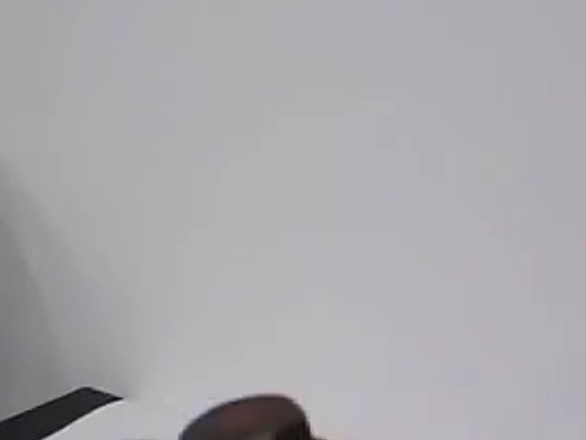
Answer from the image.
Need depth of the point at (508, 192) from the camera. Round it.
81 cm

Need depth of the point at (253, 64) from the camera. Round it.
87 cm

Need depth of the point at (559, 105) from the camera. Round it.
78 cm

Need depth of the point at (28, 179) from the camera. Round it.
98 cm

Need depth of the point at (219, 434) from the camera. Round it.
12 cm

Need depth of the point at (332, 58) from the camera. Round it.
84 cm

